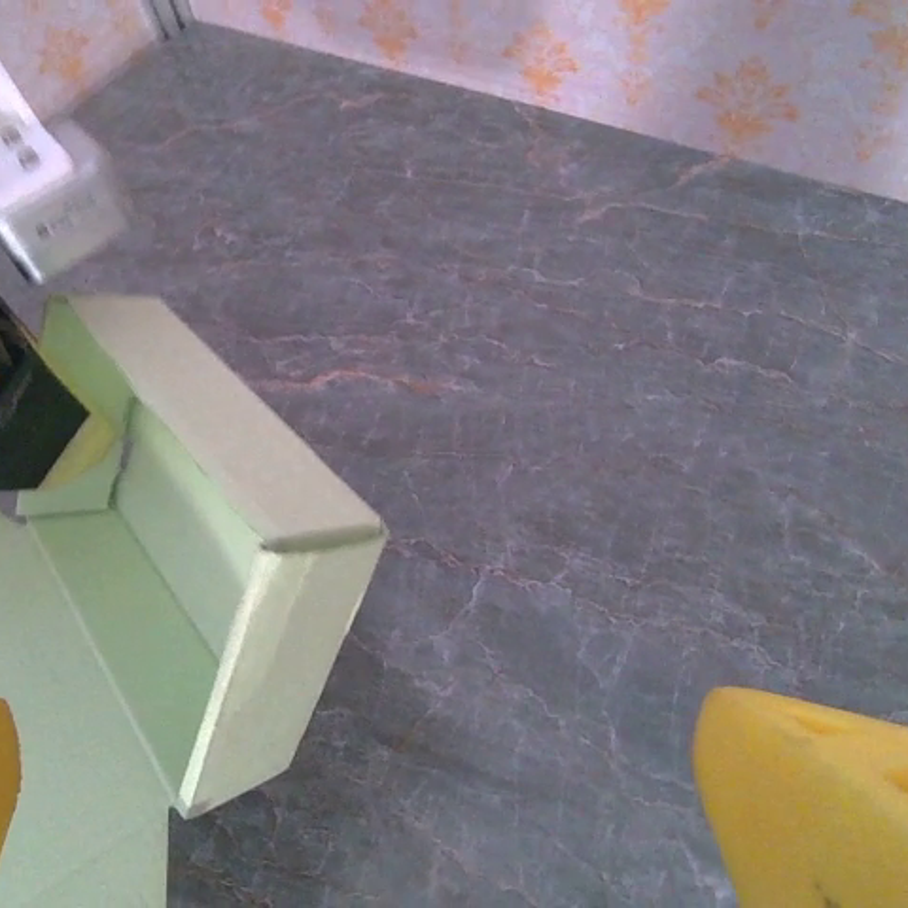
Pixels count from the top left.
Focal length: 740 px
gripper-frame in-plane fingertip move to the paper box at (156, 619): 7.5 cm left, 11.1 cm down
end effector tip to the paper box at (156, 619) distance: 20.7 cm
